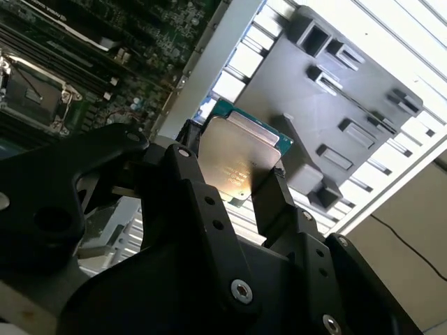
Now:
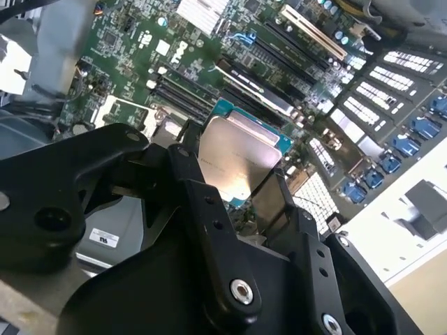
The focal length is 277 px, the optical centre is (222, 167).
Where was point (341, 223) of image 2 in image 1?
hidden
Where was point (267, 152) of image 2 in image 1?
moved
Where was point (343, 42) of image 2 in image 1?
out of view
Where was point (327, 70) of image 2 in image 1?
[173, 9]
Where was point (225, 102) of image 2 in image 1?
moved
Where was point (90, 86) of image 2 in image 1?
out of view
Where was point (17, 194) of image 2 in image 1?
on the gripper
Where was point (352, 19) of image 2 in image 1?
out of view
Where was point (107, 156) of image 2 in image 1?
on the gripper
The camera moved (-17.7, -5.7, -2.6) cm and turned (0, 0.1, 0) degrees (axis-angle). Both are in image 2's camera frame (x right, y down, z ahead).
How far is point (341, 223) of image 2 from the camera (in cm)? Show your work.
In image 1: hidden, so can't triangulate
Depth by eye ≈ 25.6 cm
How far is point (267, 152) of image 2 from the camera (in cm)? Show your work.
In image 1: it moved, so can't triangulate
Depth by eye ≈ 13.9 cm
